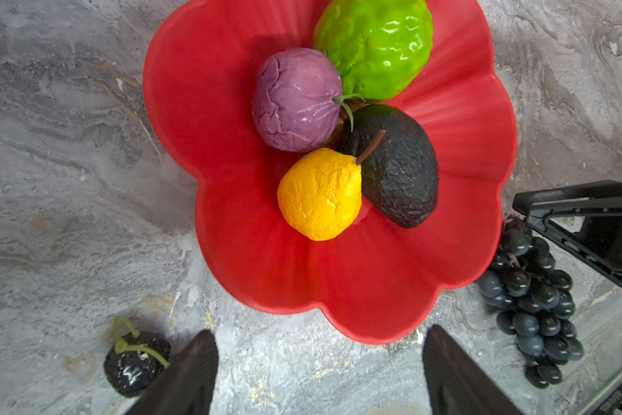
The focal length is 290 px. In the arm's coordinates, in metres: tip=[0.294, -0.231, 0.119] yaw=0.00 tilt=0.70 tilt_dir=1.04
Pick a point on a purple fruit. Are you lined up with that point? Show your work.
Purple fruit: at (298, 80)
Going straight down, the gripper lands at: (271, 300)
Offset right in the image ~ 0.010 m
Offset up in the image ~ 0.107 m
Image right, in the arm's axes = (cos(yaw), sin(yaw)) = (cos(0.00), sin(0.00)) = (1.000, 0.000)
Image up, in the arm's axes = (-sin(yaw), cos(yaw)) = (0.000, 1.000)
Move = offset right * image right + offset up * image up = 0.010 * (1.000, 0.000) + 0.107 * (0.000, 1.000) = (0.010, 0.107) m
New position = tip + move = (0.294, -0.231) + (0.010, 0.107) = (0.304, -0.124) m
Distance to move = sqrt(0.010**2 + 0.107**2) = 0.107 m
Lined up (within 0.02 m)? 0.107 >= 0.02, so no
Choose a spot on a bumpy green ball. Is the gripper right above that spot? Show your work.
Bumpy green ball: at (375, 28)
Going straight down, the gripper lands at: (271, 300)
Offset right in the image ~ 0.052 m
Offset up in the image ~ 0.138 m
Image right, in the arm's axes = (cos(yaw), sin(yaw)) = (cos(0.00), sin(0.00)) = (1.000, 0.000)
Image up, in the arm's axes = (-sin(yaw), cos(yaw)) = (0.000, 1.000)
Move = offset right * image right + offset up * image up = 0.052 * (1.000, 0.000) + 0.138 * (0.000, 1.000) = (0.052, 0.138) m
New position = tip + move = (0.294, -0.231) + (0.052, 0.138) = (0.346, -0.093) m
Distance to move = sqrt(0.052**2 + 0.138**2) = 0.147 m
Lined up (within 0.02 m)? 0.147 >= 0.02, so no
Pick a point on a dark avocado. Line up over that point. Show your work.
Dark avocado: at (401, 177)
Going straight down, the gripper lands at: (271, 300)
Offset right in the image ~ 0.081 m
Offset up in the image ~ 0.062 m
Image right, in the arm's axes = (cos(yaw), sin(yaw)) = (cos(0.00), sin(0.00)) = (1.000, 0.000)
Image up, in the arm's axes = (-sin(yaw), cos(yaw)) = (0.000, 1.000)
Move = offset right * image right + offset up * image up = 0.081 * (1.000, 0.000) + 0.062 * (0.000, 1.000) = (0.081, 0.062) m
New position = tip + move = (0.294, -0.231) + (0.081, 0.062) = (0.375, -0.169) m
Distance to move = sqrt(0.081**2 + 0.062**2) = 0.102 m
Lined up to begin with (within 0.02 m)? 0.102 >= 0.02, so no
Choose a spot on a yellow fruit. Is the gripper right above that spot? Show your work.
Yellow fruit: at (320, 187)
Going straight down, the gripper lands at: (271, 300)
Offset right in the image ~ 0.027 m
Offset up in the image ~ 0.055 m
Image right, in the arm's axes = (cos(yaw), sin(yaw)) = (cos(0.00), sin(0.00)) = (1.000, 0.000)
Image up, in the arm's axes = (-sin(yaw), cos(yaw)) = (0.000, 1.000)
Move = offset right * image right + offset up * image up = 0.027 * (1.000, 0.000) + 0.055 * (0.000, 1.000) = (0.027, 0.055) m
New position = tip + move = (0.294, -0.231) + (0.027, 0.055) = (0.321, -0.176) m
Distance to move = sqrt(0.027**2 + 0.055**2) = 0.061 m
Lined up (within 0.02 m)? 0.061 >= 0.02, so no
